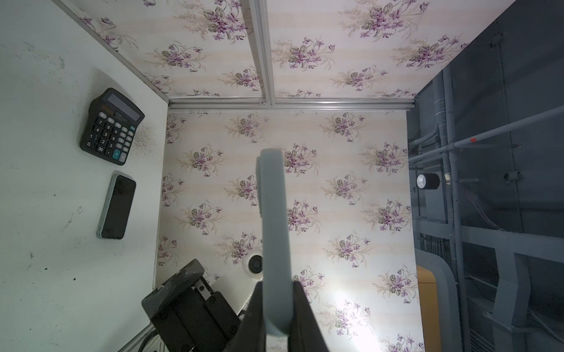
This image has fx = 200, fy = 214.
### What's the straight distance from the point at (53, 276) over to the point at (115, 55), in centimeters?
roughly 50 centimeters

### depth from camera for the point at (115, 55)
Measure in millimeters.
roughly 527 millimeters

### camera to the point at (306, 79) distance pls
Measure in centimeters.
roughly 69 centimeters

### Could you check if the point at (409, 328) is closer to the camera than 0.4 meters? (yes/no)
no

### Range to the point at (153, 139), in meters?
roughly 0.66 meters

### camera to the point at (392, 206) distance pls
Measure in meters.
roughly 0.80 meters

